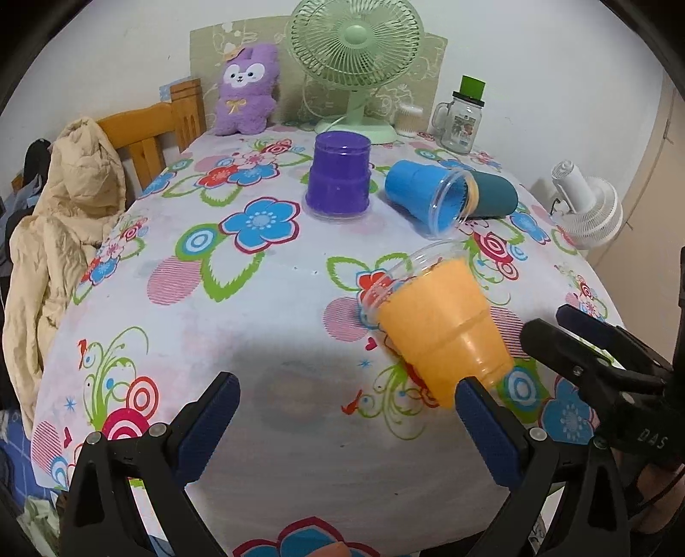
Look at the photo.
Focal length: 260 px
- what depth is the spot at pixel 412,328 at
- 14.2 cm
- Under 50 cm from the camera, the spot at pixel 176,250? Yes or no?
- yes
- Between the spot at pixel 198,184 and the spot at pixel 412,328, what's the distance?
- 33.9 cm
